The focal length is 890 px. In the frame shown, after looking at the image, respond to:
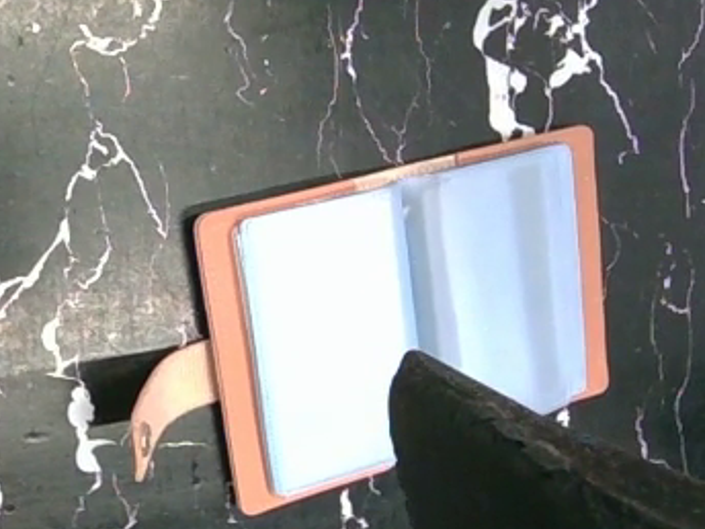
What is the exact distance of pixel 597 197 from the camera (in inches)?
14.43

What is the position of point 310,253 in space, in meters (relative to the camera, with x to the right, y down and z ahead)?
(-0.015, -0.004, 0.292)

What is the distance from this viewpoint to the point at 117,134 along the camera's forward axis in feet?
0.86

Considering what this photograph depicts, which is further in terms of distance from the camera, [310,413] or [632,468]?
[310,413]

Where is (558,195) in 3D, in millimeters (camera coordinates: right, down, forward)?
(71, -25, 343)

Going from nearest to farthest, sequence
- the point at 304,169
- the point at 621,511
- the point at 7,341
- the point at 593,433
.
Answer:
the point at 621,511 → the point at 7,341 → the point at 304,169 → the point at 593,433

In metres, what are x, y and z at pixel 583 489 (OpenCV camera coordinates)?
(0.022, 0.022, 0.095)

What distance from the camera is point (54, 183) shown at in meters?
0.25

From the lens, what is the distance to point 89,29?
0.25 meters

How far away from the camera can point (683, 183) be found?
15.29 inches

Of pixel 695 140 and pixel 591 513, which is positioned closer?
pixel 591 513

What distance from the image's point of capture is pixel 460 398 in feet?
0.41

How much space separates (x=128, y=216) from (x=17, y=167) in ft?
0.12

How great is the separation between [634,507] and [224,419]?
212 millimetres

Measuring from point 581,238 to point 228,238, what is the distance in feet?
0.47

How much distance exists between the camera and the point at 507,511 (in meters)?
0.11

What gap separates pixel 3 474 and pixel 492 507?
0.635 ft

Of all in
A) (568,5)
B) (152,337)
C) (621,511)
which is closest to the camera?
(621,511)

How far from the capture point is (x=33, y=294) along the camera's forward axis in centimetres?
25.5

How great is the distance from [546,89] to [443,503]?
0.24m

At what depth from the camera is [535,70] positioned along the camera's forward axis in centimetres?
34.1

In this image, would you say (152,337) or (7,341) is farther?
(152,337)

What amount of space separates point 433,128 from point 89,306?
135 mm
